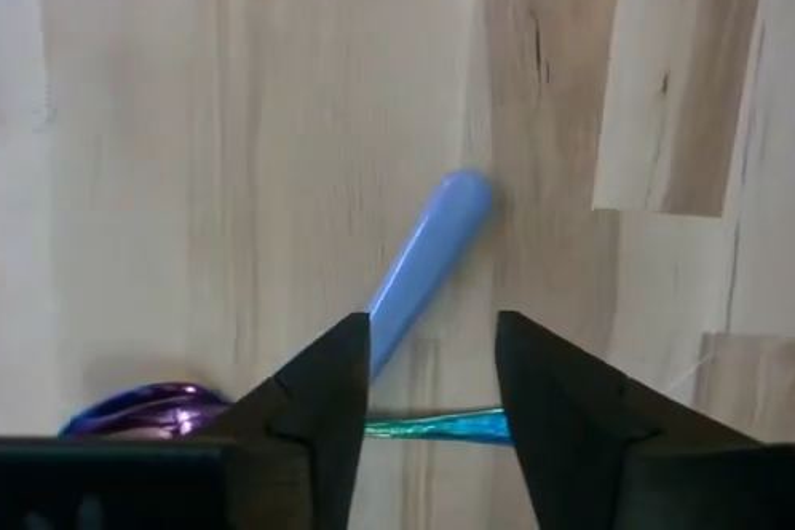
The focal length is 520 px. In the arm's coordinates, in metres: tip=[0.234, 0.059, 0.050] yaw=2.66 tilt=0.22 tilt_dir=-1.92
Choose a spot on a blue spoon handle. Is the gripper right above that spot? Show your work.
Blue spoon handle: at (423, 256)
Where the gripper would land: (430, 280)
Gap right in the picture ≈ -0.002 m
Gap up in the picture ≈ 0.008 m
Picture right, in the arm's axes = (cos(yaw), sin(yaw)) = (cos(2.66), sin(2.66)) = (-0.886, 0.463)
Picture up, in the arm's axes = (-sin(yaw), cos(yaw)) = (-0.463, -0.886)
Move = gap right · picture right + gap up · picture up = -0.002 · (-0.886, 0.463) + 0.008 · (-0.463, -0.886) = (-0.002, -0.008) m
Target = tip + move = (0.234, 0.059) + (-0.002, -0.008) = (0.232, 0.051) m
Length of the move = √((-0.002)² + (-0.008)²) = 0.008 m
Lined up (within 0.02 m)? 0.008 < 0.02, so yes
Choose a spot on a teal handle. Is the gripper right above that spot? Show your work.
Teal handle: at (436, 423)
Where the gripper would land: (430, 280)
Gap right in the picture ≈ 0.002 m
Gap up in the picture ≈ -0.052 m
Picture right, in the arm's axes = (cos(yaw), sin(yaw)) = (cos(2.66), sin(2.66)) = (-0.886, 0.463)
Picture up, in the arm's axes = (-sin(yaw), cos(yaw)) = (-0.463, -0.886)
Move = gap right · picture right + gap up · picture up = 0.002 · (-0.886, 0.463) + (-0.052) · (-0.463, -0.886) = (0.022, 0.047) m
Target = tip + move = (0.234, 0.059) + (0.022, 0.047) = (0.256, 0.106) m
Length of the move = √(0.022² + 0.047²) = 0.052 m
Lined up (within 0.02 m)? 0.052 ≥ 0.02, so no
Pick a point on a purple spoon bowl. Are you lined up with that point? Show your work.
Purple spoon bowl: at (141, 411)
Where the gripper would land: (430, 280)
Gap right in the picture ≈ -0.098 m
Gap up in the picture ≈ -0.044 m
Picture right, in the arm's axes = (cos(yaw), sin(yaw)) = (cos(2.66), sin(2.66)) = (-0.886, 0.463)
Picture up, in the arm's axes = (-sin(yaw), cos(yaw)) = (-0.463, -0.886)
Move = gap right · picture right + gap up · picture up = -0.098 · (-0.886, 0.463) + (-0.044) · (-0.463, -0.886) = (0.107, -0.006) m
Target = tip + move = (0.234, 0.059) + (0.107, -0.006) = (0.341, 0.053) m
Length of the move = √(0.107² + (-0.006)²) = 0.107 m
Lined up (within 0.02 m)? 0.107 ≥ 0.02, so no
